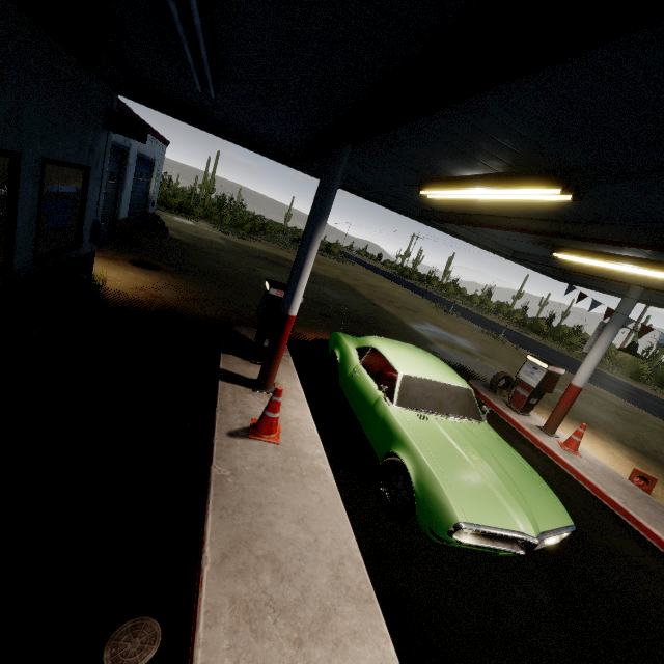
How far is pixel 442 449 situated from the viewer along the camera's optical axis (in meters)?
4.09

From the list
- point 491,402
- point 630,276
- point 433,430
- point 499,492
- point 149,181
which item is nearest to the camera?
point 499,492

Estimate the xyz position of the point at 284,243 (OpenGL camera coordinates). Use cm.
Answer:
(-600, 1128, -4222)

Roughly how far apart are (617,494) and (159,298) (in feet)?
35.4

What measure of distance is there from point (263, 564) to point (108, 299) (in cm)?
670

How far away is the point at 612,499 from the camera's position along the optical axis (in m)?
6.25

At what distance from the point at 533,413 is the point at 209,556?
949 centimetres

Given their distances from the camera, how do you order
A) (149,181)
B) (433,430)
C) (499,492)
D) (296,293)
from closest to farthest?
(499,492) < (433,430) < (296,293) < (149,181)

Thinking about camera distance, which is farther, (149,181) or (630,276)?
(149,181)

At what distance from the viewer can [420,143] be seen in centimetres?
412

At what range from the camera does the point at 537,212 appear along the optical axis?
5219 mm

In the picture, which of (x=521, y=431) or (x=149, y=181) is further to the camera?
(x=149, y=181)

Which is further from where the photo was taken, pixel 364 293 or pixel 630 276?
pixel 364 293

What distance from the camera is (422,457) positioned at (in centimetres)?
384

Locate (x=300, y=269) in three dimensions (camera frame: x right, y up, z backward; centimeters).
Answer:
(-47, 92, -488)

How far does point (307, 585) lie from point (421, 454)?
5.88ft

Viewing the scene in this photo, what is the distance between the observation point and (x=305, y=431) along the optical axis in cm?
484

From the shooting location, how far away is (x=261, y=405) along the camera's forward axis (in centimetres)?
508

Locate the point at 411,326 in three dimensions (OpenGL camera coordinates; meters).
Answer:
(3.96, 0.28, -16.58)

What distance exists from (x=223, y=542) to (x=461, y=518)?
2256 millimetres

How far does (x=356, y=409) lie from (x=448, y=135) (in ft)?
13.0

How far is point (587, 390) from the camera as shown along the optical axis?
15414 millimetres

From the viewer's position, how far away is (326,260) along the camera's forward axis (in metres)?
38.8
